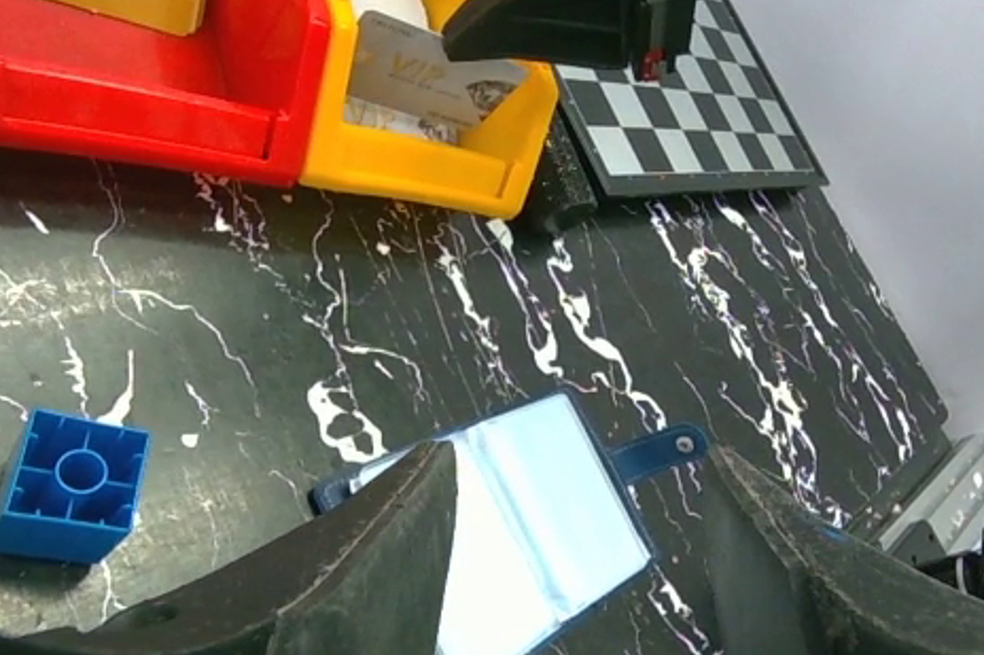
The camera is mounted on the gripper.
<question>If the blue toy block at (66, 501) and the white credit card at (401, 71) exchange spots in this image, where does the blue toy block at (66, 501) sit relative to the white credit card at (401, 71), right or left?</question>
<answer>right</answer>
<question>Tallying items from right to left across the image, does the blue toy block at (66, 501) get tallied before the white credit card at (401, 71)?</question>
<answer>no</answer>
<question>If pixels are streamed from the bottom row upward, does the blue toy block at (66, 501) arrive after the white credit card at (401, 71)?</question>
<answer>no</answer>
